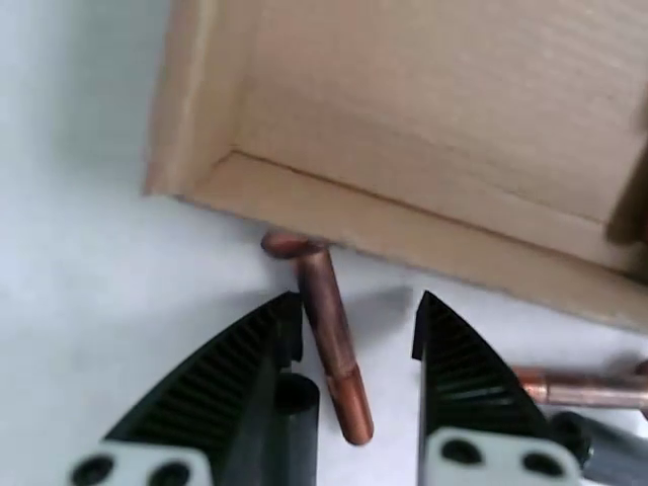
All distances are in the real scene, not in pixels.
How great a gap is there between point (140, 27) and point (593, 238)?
144 millimetres

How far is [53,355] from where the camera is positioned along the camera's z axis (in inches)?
5.41

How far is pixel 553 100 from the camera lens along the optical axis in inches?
5.15

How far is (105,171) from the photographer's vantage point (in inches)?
4.98

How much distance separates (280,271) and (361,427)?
55mm

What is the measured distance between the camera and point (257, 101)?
0.407 feet

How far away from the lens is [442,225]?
133 mm

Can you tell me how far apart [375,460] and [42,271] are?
0.398 ft

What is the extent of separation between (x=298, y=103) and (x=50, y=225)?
0.253 feet

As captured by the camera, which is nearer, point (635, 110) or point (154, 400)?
point (154, 400)

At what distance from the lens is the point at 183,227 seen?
132mm

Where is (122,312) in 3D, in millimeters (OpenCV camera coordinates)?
(-60, 21, 136)

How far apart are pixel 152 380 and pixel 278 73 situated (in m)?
0.099

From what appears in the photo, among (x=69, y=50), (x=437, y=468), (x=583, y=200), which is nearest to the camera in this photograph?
(x=437, y=468)

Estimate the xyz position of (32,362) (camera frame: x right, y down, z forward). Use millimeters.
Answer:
(-88, 36, 137)

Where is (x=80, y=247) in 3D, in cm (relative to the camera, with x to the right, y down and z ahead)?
(-7.0, 0.2, 13.1)

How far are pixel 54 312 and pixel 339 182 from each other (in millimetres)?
92

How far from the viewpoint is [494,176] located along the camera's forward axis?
0.443ft

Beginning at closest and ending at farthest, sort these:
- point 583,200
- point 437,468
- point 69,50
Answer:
point 437,468 < point 69,50 < point 583,200

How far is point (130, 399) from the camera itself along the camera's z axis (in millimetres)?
144

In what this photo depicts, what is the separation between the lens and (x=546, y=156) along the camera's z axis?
0.135m

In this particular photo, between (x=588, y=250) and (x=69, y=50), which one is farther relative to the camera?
(x=588, y=250)

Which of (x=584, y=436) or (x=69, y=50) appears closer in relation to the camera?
(x=69, y=50)
